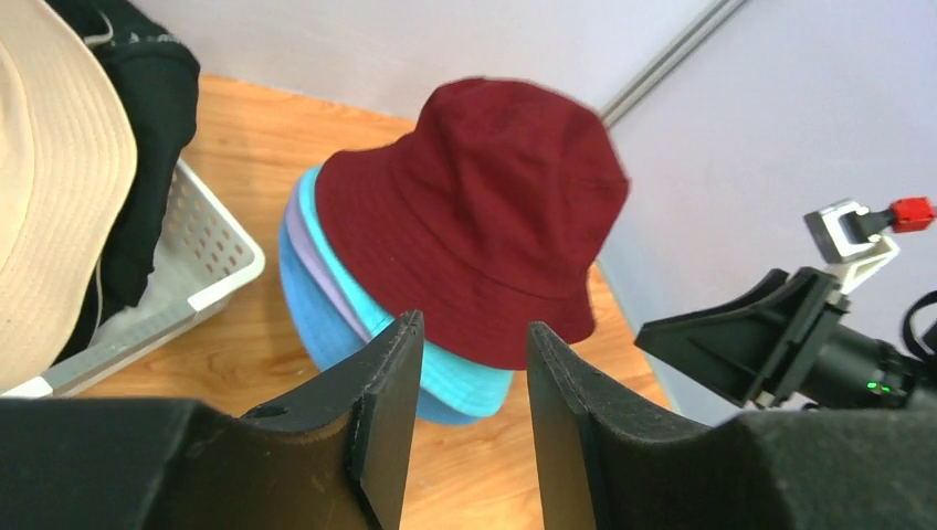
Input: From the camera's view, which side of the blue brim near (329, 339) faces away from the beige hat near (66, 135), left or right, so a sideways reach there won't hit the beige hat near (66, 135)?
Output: right
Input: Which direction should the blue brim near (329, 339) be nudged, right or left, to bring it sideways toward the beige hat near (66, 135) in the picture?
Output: left
